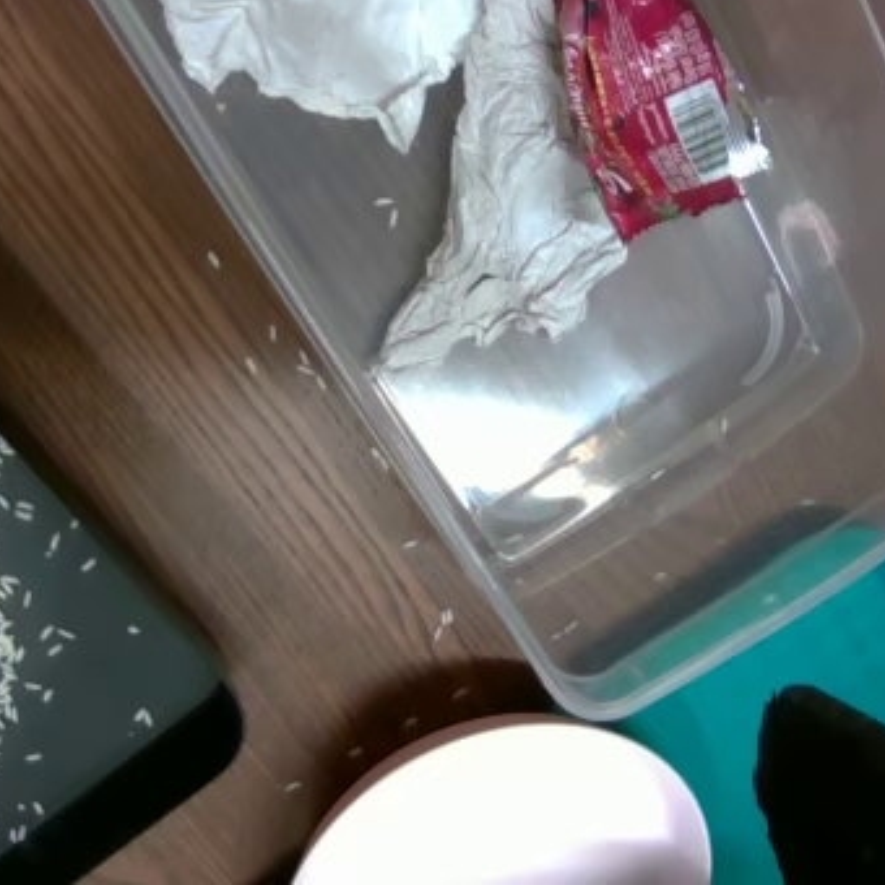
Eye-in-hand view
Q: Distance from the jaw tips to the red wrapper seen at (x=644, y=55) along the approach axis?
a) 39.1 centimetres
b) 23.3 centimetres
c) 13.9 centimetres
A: b
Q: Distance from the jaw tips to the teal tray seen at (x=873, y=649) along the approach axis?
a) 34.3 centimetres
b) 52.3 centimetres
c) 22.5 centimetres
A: c
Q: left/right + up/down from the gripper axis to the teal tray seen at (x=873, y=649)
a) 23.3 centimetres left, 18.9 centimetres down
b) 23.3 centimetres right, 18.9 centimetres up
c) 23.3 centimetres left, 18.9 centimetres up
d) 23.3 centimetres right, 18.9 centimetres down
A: d
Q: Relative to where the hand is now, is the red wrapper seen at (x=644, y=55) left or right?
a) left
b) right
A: b
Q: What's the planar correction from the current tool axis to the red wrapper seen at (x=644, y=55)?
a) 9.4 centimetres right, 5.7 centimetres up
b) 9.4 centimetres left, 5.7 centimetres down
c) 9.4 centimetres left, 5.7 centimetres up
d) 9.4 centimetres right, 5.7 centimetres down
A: a
